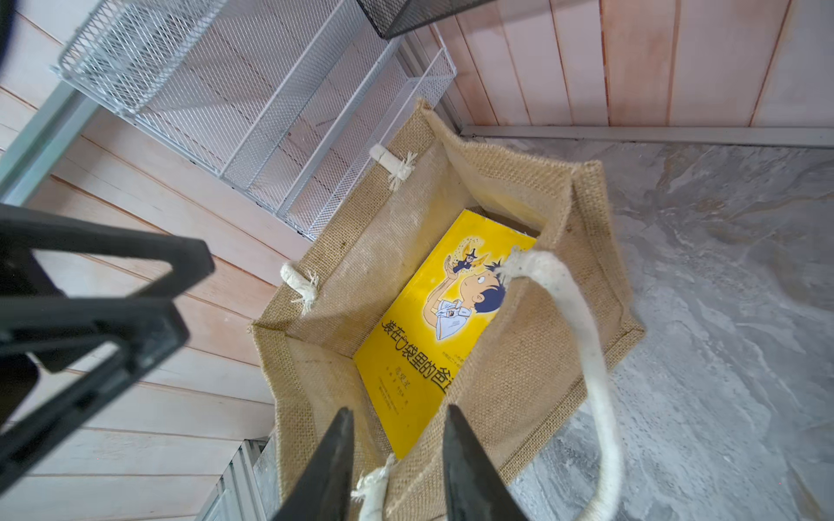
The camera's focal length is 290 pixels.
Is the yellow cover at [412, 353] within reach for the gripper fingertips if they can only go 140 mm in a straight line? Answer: no
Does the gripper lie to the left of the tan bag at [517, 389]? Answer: yes
